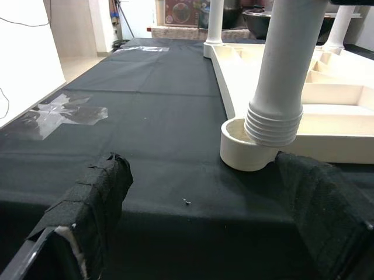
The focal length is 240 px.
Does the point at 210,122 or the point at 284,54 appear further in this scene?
the point at 210,122

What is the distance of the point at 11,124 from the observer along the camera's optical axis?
12.48 inches

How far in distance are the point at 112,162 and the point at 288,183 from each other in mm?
69

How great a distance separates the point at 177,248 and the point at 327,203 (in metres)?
0.15

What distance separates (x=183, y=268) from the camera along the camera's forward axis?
0.20 metres

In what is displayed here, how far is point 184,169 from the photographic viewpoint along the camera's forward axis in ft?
0.80

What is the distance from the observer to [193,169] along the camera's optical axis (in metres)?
0.24

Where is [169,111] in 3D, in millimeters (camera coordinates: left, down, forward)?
(32, -45, 362)

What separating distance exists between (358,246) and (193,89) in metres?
0.40

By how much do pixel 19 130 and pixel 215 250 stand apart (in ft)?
0.93

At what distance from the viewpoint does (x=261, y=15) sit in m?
0.93

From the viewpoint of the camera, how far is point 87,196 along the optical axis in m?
0.07

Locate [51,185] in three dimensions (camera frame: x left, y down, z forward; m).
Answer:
(0.130, 0.041, 0.222)

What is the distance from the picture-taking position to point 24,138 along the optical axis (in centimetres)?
28.8

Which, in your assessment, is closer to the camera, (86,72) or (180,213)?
(180,213)

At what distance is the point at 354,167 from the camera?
0.784 ft

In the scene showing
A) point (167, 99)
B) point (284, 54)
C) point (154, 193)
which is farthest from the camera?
point (167, 99)

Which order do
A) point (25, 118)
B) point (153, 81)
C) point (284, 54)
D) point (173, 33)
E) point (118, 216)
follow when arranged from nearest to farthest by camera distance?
point (118, 216), point (284, 54), point (25, 118), point (153, 81), point (173, 33)

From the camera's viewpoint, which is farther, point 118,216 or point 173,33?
point 173,33

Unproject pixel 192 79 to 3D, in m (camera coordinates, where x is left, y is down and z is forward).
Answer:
(-0.004, -0.130, 0.495)

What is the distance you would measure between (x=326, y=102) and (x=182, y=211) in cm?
32.2

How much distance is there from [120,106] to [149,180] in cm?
18.5

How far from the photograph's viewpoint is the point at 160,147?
0.28 metres
